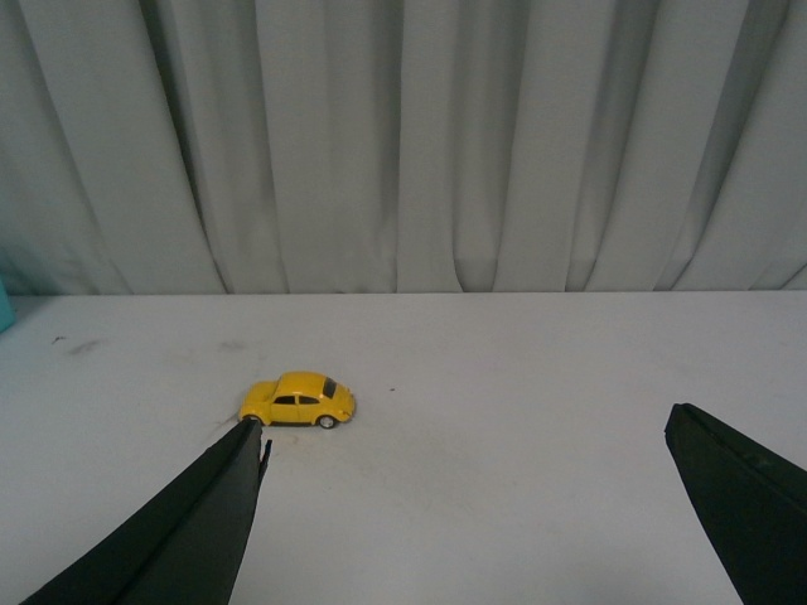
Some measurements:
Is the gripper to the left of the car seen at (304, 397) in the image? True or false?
False.
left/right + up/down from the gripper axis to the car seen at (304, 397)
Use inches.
3.7in left and 8.4in down.
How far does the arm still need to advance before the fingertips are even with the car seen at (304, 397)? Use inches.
10.3in.
